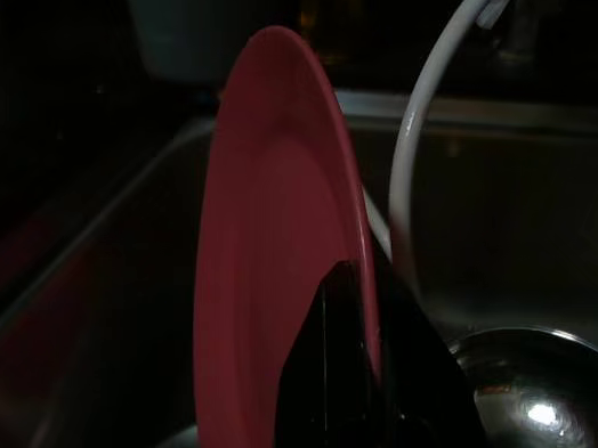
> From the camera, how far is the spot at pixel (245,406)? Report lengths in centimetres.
20.4 cm
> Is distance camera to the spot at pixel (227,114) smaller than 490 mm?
yes
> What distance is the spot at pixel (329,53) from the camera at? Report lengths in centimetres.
36.9 cm
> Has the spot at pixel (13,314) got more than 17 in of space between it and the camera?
no
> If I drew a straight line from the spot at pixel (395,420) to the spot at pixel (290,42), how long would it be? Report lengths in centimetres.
10.1 cm
